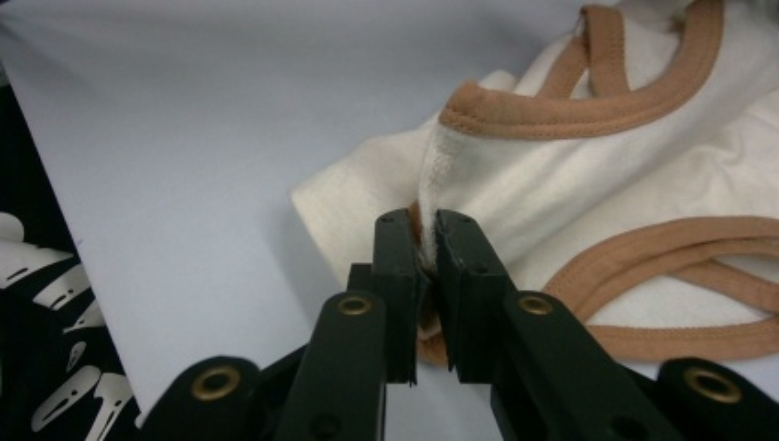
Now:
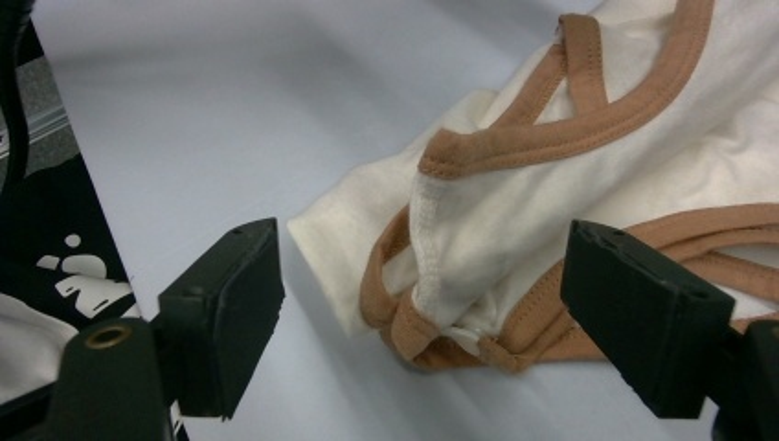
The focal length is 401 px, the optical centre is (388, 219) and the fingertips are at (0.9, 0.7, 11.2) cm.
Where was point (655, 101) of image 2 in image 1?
[680, 91]
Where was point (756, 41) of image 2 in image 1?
[762, 48]
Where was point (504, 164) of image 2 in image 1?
[529, 135]
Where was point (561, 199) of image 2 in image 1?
[584, 178]
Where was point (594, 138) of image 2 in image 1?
[623, 120]
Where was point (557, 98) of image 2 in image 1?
[580, 88]
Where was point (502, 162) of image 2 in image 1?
[528, 132]
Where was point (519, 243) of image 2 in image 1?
[535, 219]
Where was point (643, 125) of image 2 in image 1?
[670, 113]
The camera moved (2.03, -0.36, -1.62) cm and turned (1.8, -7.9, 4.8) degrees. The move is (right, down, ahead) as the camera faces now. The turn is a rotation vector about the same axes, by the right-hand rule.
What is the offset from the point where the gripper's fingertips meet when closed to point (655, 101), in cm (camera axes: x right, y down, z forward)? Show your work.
In image 1: (680, 91)
Lens distortion: small
With the camera's turn undone = (680, 91) rotated by (-1.8, 7.9, -4.8) degrees = (757, 61)
Disparity in x = 757 - 655 = 102 px
Pixels from centre = 757 - 388 = 369 px
Depth = (focal length * move right - pixels from centre * move ahead) / disparity = (401 * 2.03 - 369 * (-1.62)) / 102 = (814.03 - (-597.78)) / 102 = 1411.81 / 102 = 13.8 cm
Right of the camera = (x - centre x) * depth / focal length = (655 - 388) * 13.8 / 401 = 9.2 cm
Down from the camera = (y - centre y) * depth / focal length = (101 - 219) * 13.8 / 401 = -4.1 cm
From the fingertips = (right, down, depth) - fingertips = (9.2, -4.1, 13.8) - (0.9, 0.7, 11.2) = (8.3, -4.8, 2.6) cm
Is that point where the fingertips would close? no
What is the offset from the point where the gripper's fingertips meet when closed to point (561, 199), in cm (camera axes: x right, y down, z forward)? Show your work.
In image 1: (584, 178)
Lens distortion: small
With the camera's turn undone = (584, 178) rotated by (-1.8, 7.9, -4.8) degrees = (653, 168)
Disparity in x = 653 - 561 = 92 px
Pixels from centre = 653 - 388 = 265 px
Depth = (focal length * move right - pixels from centre * move ahead) / disparity = (401 * 2.03 - 265 * (-1.62)) / 92 = (814.03 - (-429.3)) / 92 = 1243.33 / 92 = 13.5 cm
Right of the camera = (x - centre x) * depth / focal length = (561 - 388) * 13.5 / 401 = 5.8 cm
Down from the camera = (y - centre y) * depth / focal length = (199 - 219) * 13.5 / 401 = -0.7 cm
From the fingertips = (right, down, depth) - fingertips = (5.8, -0.7, 13.5) - (0.9, 0.7, 11.2) = (4.9, -1.4, 2.3) cm
Is that point where the fingertips would close? no
